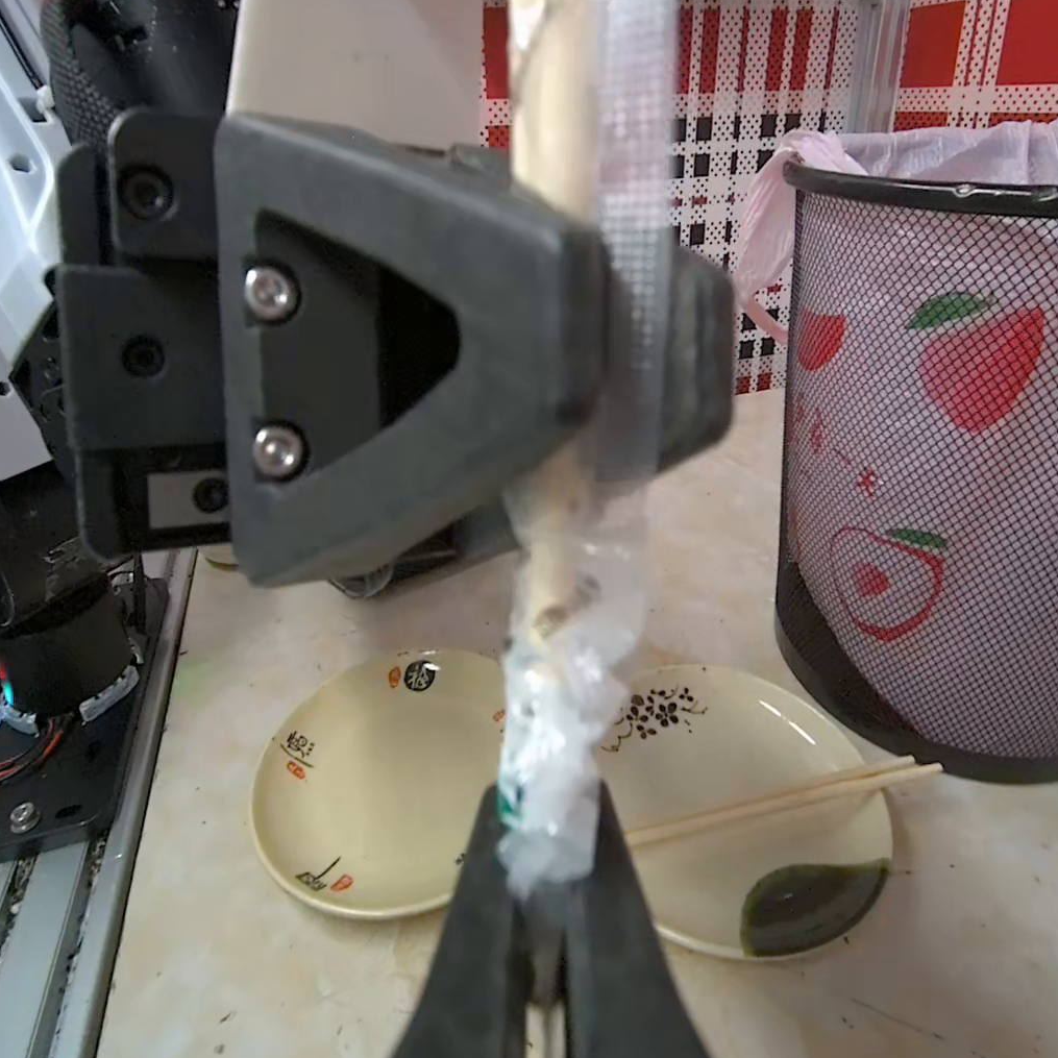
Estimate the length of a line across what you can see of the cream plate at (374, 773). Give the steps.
Physical size ≈ 14.2 cm
Edge pixels: (347, 916), (399, 654)
Apparent size = √((399 - 347)² + (916 - 654)²) = 267 px
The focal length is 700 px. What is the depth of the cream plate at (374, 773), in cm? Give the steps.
Depth = focal length · physical size / apparent size = 700 · 14.2 / 267 = 37.2 cm
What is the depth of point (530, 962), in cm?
7.4
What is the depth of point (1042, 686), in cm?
33.3
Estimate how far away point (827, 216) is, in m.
0.322
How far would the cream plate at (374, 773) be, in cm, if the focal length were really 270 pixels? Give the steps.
Depth = focal length · physical size / apparent size = 270 · 14.2 / 267 = 14.4 cm
